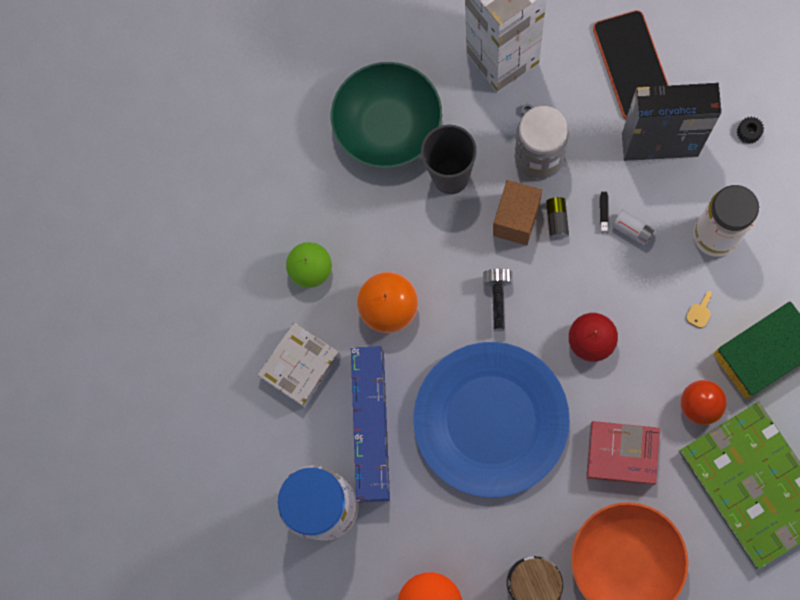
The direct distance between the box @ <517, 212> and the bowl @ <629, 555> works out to 0.5 m.
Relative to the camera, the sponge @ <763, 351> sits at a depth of 1.6 m.
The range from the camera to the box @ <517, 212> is 1.6 m.
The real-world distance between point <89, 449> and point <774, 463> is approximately 0.9 m.
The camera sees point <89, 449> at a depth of 1.6 m.
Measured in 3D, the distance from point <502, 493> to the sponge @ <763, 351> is 0.4 m.
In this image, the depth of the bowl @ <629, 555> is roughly 1.5 m.
